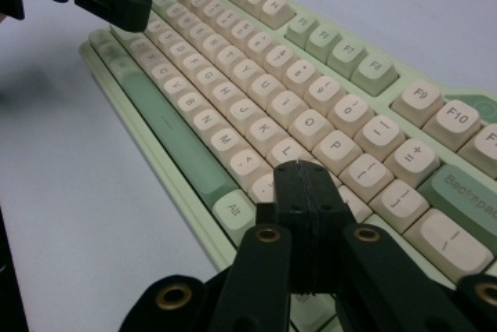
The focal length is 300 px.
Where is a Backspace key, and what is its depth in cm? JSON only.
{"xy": [472, 204], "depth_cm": 11.6}
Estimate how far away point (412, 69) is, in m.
0.161
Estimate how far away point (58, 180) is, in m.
0.200
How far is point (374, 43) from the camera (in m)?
0.219
